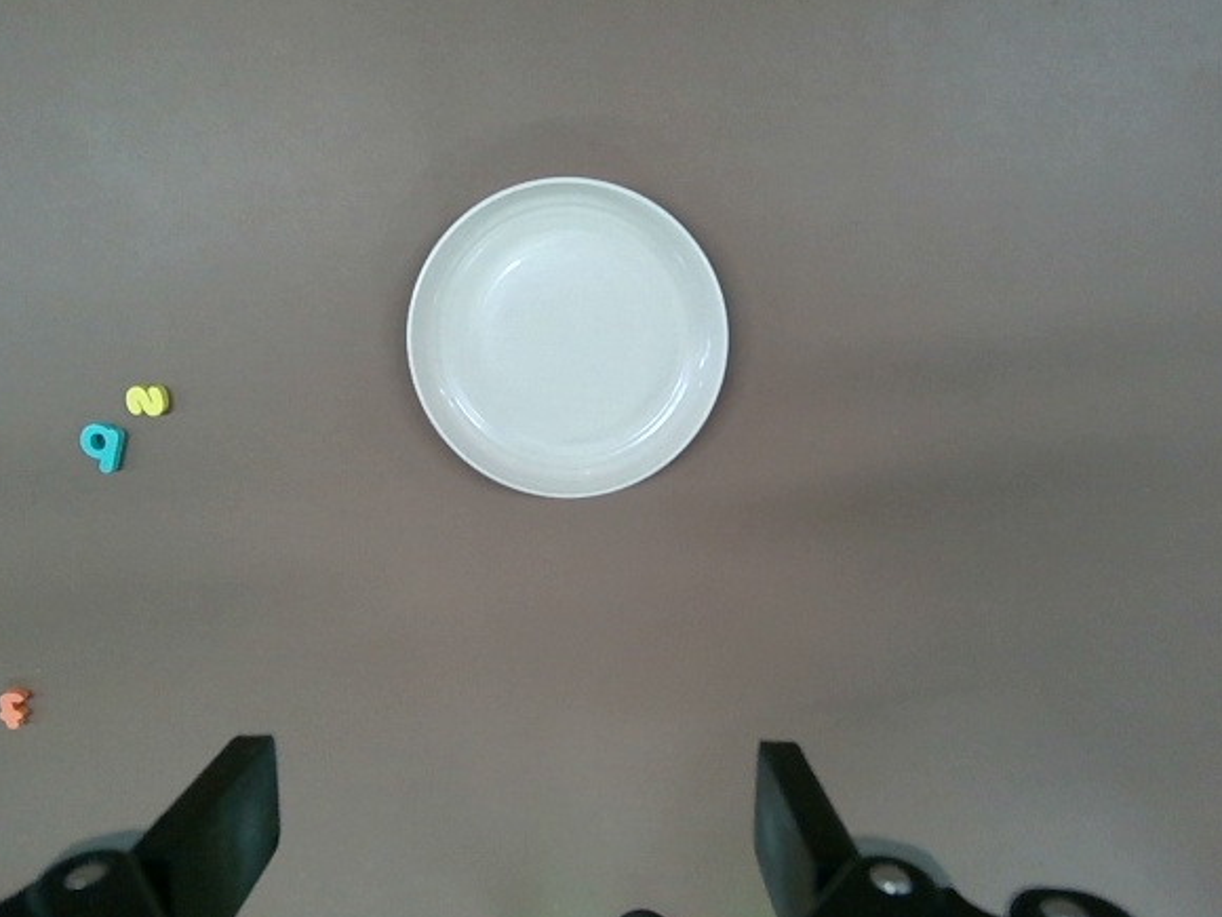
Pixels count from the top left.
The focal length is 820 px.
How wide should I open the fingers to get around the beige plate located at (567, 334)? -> ~201 millimetres.
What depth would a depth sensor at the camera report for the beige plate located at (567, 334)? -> ~524 millimetres.
